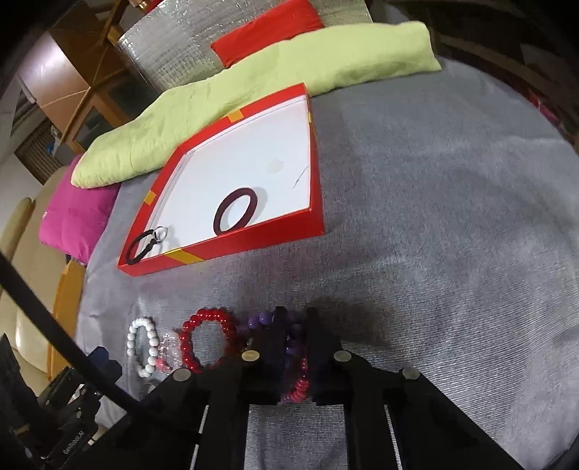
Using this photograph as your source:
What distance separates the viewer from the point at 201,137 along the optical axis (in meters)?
0.336

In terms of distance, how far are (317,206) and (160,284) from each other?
0.184 metres

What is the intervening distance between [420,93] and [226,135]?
30.7 centimetres

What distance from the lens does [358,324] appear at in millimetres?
118

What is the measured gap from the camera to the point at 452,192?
132mm

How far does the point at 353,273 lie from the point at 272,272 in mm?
57

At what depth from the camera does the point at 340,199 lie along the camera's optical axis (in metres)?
0.166

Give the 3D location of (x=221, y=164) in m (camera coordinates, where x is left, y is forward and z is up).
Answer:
(0.095, 0.265, 0.119)

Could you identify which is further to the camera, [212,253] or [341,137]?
[341,137]

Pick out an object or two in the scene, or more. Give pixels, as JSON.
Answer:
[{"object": "purple bracelet", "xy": [261, 319]}]

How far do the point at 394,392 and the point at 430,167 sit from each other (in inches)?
6.71

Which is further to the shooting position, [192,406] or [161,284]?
[161,284]

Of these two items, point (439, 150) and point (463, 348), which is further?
point (439, 150)

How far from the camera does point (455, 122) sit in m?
0.163

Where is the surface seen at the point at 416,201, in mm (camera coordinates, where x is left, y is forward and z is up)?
(-89, 140, 39)

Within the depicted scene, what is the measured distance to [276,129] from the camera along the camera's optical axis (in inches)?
10.06

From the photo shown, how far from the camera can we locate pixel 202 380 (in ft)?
0.225

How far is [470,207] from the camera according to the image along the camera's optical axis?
120mm
